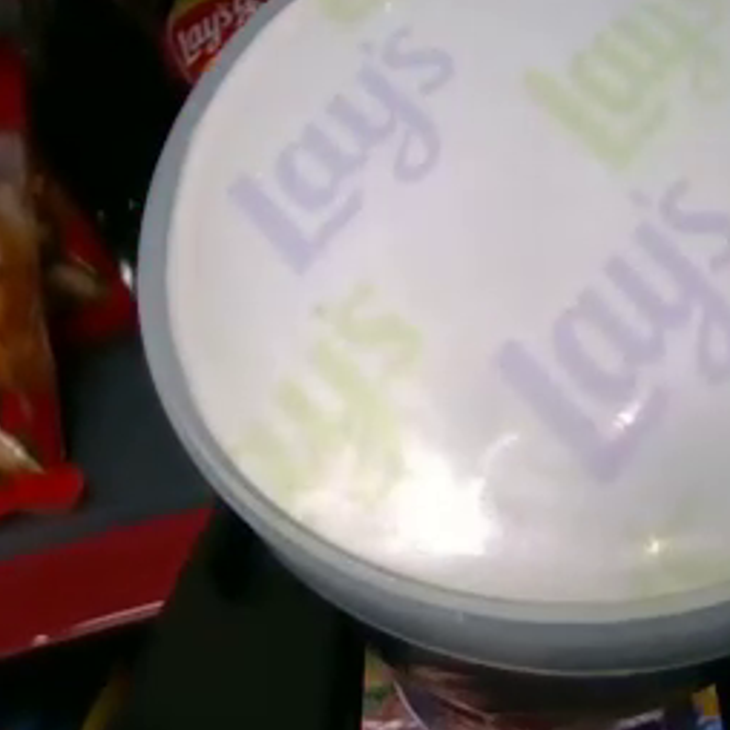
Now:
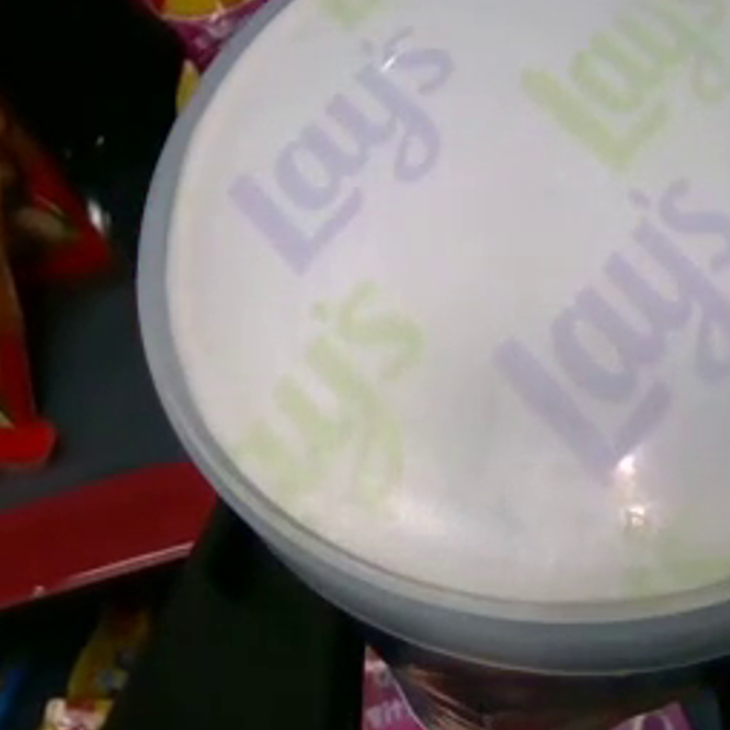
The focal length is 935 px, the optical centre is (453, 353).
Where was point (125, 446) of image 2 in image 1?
[150, 492]
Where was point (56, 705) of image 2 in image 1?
out of view
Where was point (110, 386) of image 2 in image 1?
[138, 435]
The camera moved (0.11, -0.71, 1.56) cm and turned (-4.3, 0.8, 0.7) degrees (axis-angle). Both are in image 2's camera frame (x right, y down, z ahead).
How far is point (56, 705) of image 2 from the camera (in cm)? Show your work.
In image 1: out of view, so can't triangulate
Depth ≈ 80.4 cm
